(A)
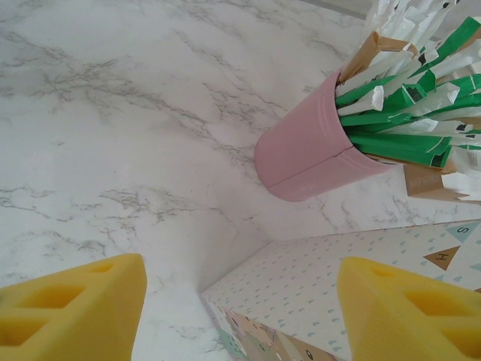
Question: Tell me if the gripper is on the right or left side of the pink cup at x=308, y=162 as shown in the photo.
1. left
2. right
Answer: 1

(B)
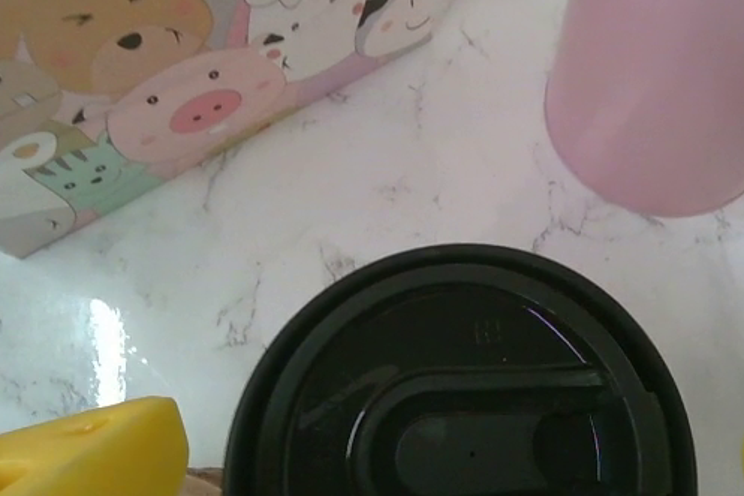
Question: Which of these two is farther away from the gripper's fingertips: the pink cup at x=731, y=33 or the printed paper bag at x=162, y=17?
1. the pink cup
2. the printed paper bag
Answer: 2

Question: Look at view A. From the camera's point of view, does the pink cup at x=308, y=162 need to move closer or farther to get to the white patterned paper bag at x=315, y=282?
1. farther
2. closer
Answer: 2

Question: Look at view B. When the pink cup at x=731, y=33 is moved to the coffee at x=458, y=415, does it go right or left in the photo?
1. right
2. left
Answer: 2

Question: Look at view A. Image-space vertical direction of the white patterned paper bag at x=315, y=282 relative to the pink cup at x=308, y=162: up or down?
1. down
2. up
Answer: 1

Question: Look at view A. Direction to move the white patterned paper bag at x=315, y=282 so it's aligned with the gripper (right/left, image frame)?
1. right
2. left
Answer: 2

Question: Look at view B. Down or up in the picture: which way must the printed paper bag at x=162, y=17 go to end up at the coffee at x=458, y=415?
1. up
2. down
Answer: 2

